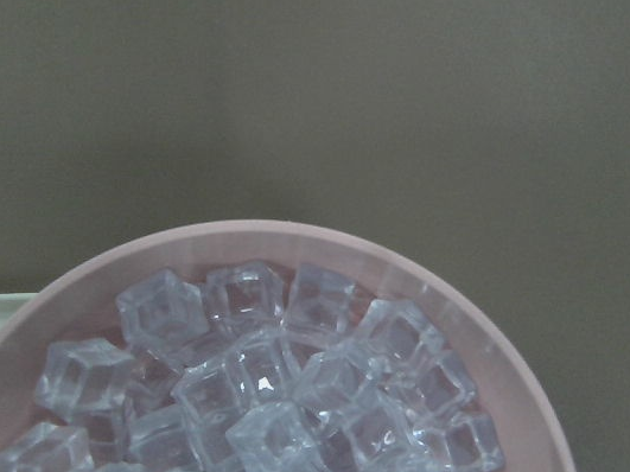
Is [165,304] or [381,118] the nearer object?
[165,304]

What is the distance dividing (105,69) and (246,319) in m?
0.151

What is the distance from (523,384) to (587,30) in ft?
0.662

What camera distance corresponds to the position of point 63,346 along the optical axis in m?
0.183

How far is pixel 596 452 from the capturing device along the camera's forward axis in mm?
265

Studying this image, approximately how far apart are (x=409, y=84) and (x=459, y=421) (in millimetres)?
163

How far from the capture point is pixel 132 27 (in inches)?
10.81

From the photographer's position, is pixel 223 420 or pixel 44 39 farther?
pixel 44 39

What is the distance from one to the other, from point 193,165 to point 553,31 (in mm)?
192

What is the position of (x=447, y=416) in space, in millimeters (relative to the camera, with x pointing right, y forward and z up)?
(49, 200, -66)

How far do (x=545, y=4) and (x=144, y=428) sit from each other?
0.894ft

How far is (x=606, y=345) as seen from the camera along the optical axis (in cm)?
26.9

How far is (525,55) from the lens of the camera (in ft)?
0.917

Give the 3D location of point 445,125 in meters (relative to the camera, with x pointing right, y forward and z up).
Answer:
(0.065, 0.276, 0.055)

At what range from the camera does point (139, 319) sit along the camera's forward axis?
19.3 cm

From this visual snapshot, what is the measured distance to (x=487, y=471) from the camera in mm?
198

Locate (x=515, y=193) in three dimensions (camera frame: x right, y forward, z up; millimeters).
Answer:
(99, 274, 21)

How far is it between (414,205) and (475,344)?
0.104m

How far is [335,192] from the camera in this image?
27.1 cm

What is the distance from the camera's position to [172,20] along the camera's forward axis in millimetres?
276

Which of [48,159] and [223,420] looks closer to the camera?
[223,420]
